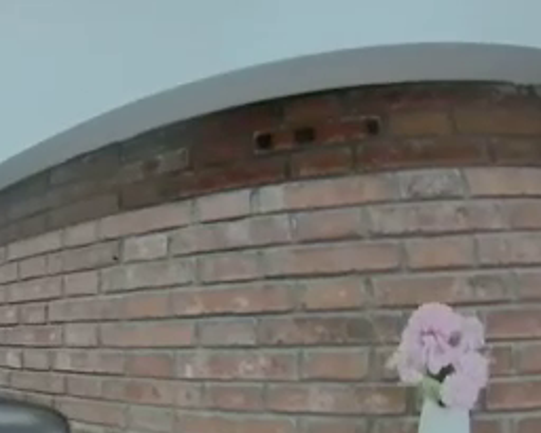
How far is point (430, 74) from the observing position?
0.52 metres

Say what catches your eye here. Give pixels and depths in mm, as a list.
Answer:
- vase [438,425]: 331 mm

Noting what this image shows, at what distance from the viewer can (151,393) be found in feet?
1.71

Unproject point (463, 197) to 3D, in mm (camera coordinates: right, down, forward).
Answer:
(318, -45, 508)

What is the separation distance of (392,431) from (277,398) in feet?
0.65

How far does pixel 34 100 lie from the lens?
61.0 cm

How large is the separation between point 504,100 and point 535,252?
27.9 cm

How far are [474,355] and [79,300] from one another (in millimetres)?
729

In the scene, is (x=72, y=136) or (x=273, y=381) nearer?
(x=273, y=381)

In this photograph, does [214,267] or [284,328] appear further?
[214,267]

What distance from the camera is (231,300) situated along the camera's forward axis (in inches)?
21.29

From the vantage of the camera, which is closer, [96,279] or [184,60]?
[184,60]

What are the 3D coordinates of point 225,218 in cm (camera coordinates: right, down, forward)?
(-8.2, 0.2, 58.7)

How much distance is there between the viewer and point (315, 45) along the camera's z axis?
48.3 centimetres

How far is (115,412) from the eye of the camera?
526 mm

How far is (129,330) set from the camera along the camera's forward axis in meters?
0.57

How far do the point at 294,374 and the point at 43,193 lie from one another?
744 millimetres

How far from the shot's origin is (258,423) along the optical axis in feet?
1.53
